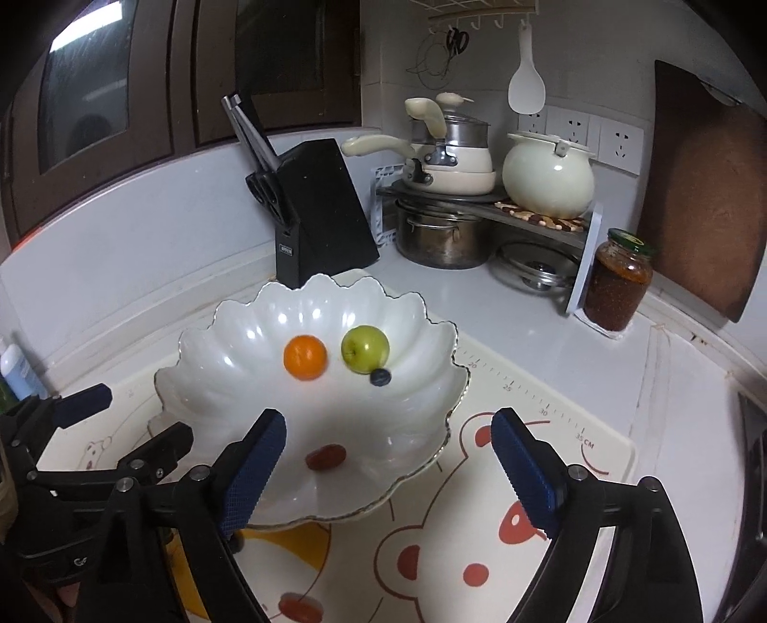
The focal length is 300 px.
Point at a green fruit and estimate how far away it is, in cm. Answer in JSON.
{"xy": [366, 344], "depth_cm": 28.5}
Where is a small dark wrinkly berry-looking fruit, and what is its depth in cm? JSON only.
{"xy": [331, 455], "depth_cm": 21.5}
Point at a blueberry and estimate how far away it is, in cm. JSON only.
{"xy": [379, 377], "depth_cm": 28.5}
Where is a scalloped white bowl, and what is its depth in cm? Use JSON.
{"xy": [230, 373], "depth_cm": 29.3}
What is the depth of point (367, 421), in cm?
26.0
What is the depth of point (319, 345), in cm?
29.9
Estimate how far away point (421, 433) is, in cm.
22.7
